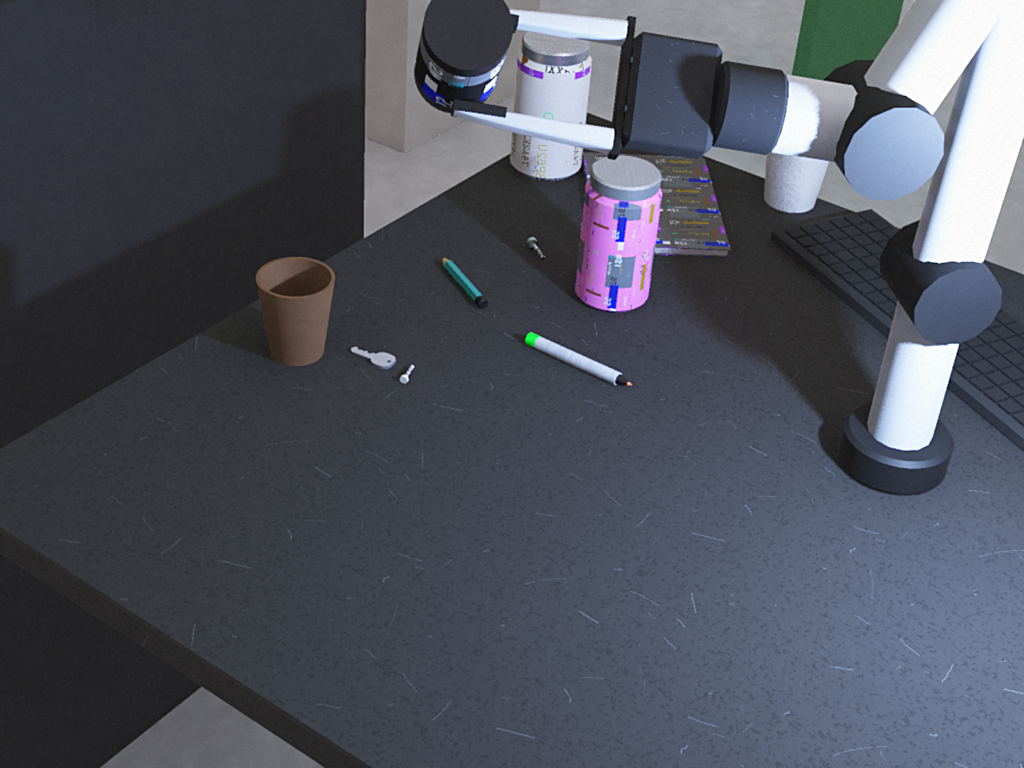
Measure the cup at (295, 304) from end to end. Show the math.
Real span ≈ 9.6 cm
Edges: (295, 257), (295, 365)
Apparent span = 365 - 257 = 108 px
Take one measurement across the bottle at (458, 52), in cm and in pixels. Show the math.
Real span ≈ 5.4 cm
Edges: (419, 45), (503, 61)
Apparent span = √((503 - 419)² + (61 - 45)²) = 86 px
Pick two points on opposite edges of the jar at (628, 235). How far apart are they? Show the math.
Real span ≈ 6.9 cm
Edges: (581, 230), (655, 238)
Apparent span = √((655 - 581)² + (238 - 230)²) = 74 px
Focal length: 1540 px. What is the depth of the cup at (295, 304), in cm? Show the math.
Depth = focal length · real span / apparent span = 1540 · 9.6 / 108 = 136.9 cm
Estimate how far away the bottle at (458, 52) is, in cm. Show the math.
Depth = focal length · real span / apparent span = 1540 · 5.4 / 86 = 96.7 cm
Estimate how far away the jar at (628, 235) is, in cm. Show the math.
Depth = focal length · real span / apparent span = 1540 · 6.9 / 74 = 143.6 cm
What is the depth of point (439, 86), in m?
1.007
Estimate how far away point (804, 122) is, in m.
1.033
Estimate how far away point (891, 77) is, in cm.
103.3
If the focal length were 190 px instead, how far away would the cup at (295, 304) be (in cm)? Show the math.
Depth = focal length · real span / apparent span = 190 · 9.6 / 108 = 16.9 cm
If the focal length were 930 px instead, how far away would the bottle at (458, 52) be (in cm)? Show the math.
Depth = focal length · real span / apparent span = 930 · 5.4 / 86 = 58.4 cm
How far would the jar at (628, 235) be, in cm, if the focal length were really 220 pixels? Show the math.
Depth = focal length · real span / apparent span = 220 · 6.9 / 74 = 20.5 cm
